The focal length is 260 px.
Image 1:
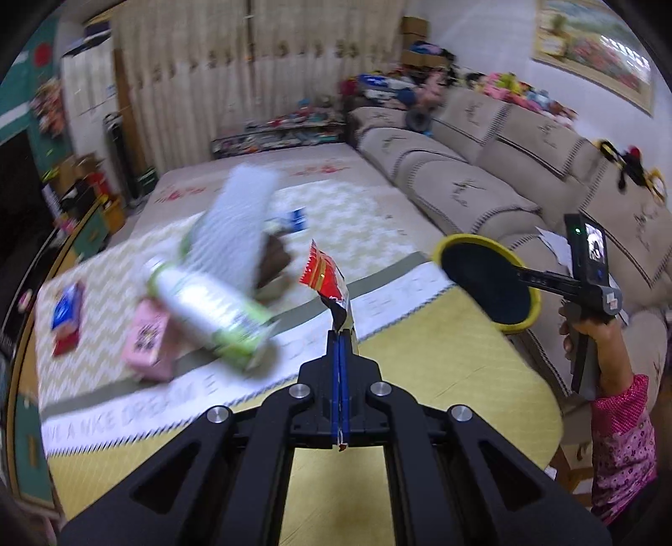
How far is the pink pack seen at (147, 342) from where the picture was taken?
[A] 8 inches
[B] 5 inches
A
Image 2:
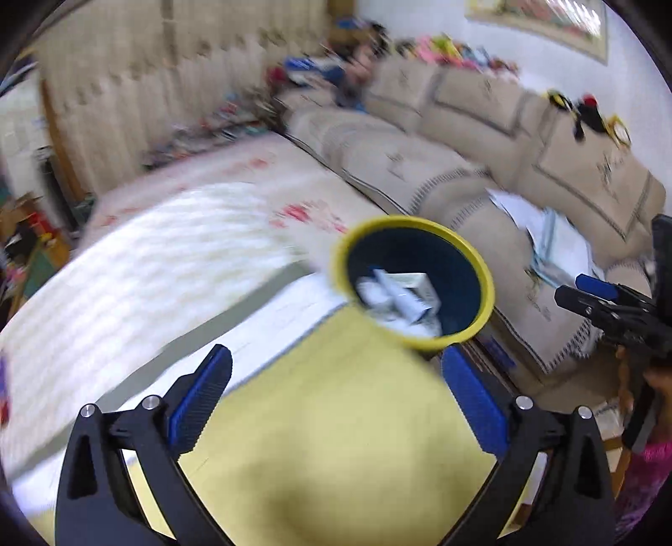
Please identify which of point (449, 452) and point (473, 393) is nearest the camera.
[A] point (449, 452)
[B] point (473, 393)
B
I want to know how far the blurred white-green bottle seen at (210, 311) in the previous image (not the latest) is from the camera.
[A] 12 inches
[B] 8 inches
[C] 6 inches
B
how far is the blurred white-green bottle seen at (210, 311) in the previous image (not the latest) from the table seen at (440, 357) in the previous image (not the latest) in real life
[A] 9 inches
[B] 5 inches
A
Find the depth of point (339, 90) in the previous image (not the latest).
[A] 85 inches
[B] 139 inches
A
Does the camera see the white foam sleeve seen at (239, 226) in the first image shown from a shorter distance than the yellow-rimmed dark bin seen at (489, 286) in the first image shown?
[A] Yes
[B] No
A
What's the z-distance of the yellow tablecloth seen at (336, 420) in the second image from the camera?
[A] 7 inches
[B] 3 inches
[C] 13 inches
A
